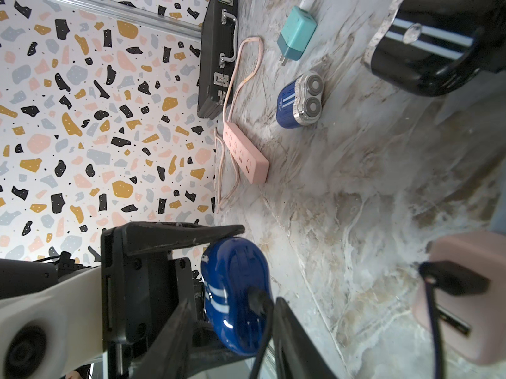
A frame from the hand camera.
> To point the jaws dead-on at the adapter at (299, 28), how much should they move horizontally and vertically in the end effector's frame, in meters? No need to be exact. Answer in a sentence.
It's 0.08 m to the right and 0.14 m up in the gripper's frame.
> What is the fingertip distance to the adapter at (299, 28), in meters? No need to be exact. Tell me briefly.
Something like 0.31 m.
